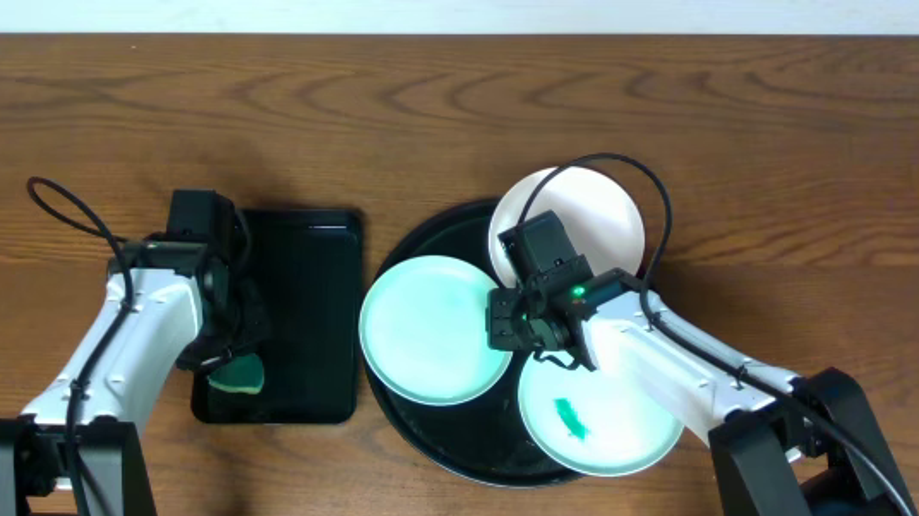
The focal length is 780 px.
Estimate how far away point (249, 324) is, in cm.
79.5
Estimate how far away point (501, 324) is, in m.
0.824
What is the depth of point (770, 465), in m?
0.453
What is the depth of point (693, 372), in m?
0.527
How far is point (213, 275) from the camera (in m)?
0.635
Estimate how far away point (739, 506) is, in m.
0.473
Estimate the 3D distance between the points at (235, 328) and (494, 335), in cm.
26.6
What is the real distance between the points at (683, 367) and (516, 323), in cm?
28.6
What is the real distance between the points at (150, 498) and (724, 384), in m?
0.368
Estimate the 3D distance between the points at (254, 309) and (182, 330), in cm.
21.0
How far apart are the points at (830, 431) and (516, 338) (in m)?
0.368
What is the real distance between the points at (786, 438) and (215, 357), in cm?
52.4
